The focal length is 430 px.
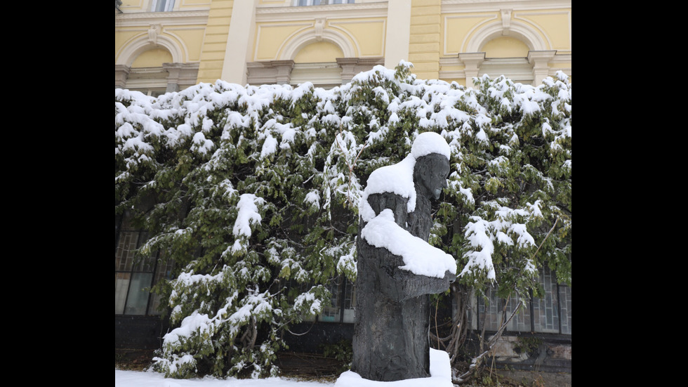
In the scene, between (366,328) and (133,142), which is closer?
(366,328)

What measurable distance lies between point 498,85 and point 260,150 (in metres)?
4.60

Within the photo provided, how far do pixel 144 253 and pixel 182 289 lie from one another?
1.04 meters

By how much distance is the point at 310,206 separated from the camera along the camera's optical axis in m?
7.57

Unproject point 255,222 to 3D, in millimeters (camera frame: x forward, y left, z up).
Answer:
(7297, 1518, -492)

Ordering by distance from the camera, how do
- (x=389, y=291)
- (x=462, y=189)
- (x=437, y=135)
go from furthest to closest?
1. (x=462, y=189)
2. (x=437, y=135)
3. (x=389, y=291)

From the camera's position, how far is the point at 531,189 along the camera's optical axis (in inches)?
315

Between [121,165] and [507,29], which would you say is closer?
[121,165]

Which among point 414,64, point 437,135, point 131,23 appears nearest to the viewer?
point 437,135

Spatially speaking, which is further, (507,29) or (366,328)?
(507,29)

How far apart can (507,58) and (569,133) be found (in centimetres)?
616

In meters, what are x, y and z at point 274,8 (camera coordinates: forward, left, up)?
(13.82, 2.26, 5.98)

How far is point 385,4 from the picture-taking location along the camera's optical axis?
42.7 ft

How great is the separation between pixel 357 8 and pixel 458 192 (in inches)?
335

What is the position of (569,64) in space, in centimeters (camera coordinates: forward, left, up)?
(1193, -631, 361)

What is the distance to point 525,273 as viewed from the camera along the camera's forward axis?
691cm

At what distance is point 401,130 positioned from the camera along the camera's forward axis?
7.87m

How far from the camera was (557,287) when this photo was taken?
26.2 feet

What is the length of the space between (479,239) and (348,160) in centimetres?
249

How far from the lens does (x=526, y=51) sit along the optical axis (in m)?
12.6

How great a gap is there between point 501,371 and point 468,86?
7.66m

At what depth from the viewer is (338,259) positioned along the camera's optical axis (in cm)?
737

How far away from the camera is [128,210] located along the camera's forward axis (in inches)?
376
